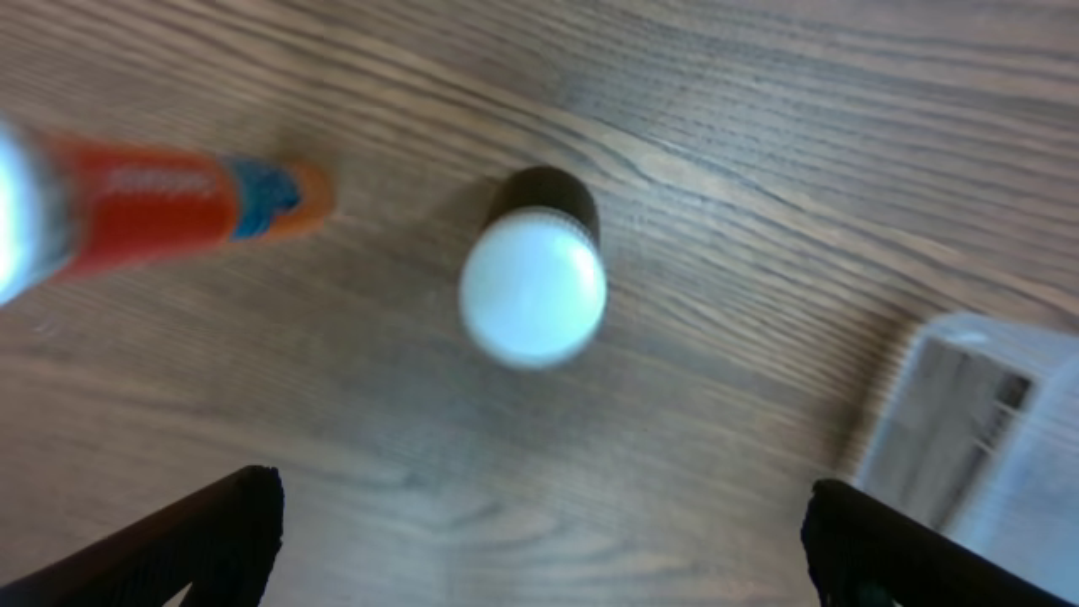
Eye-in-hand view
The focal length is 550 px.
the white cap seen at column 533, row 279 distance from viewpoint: 4.1 in.
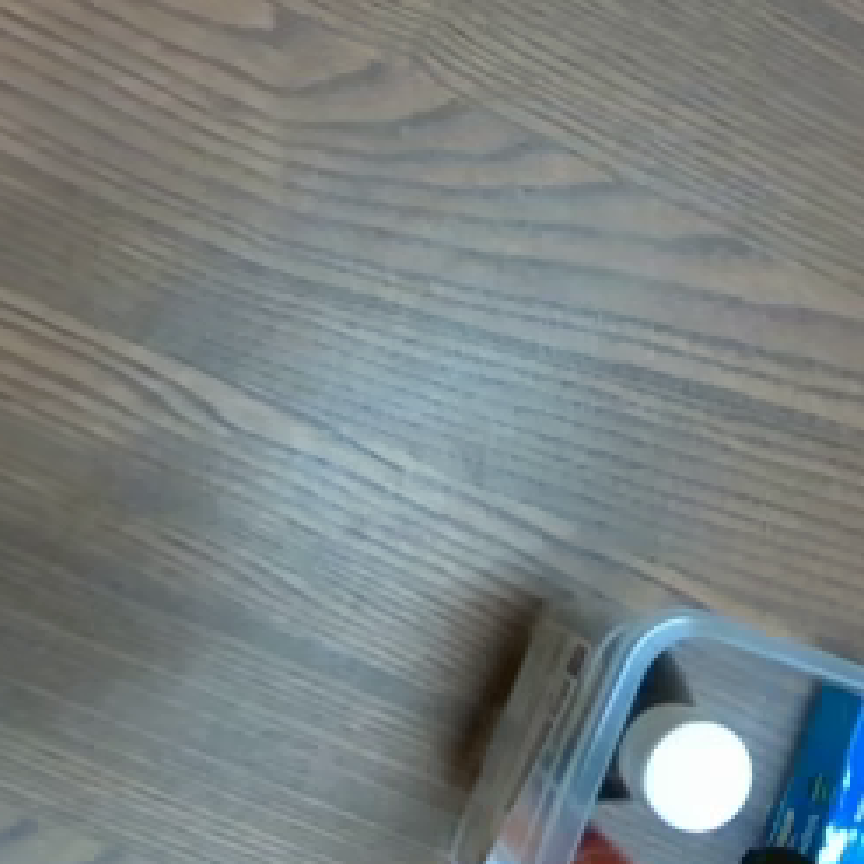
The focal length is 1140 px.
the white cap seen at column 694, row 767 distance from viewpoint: 11.6 in.
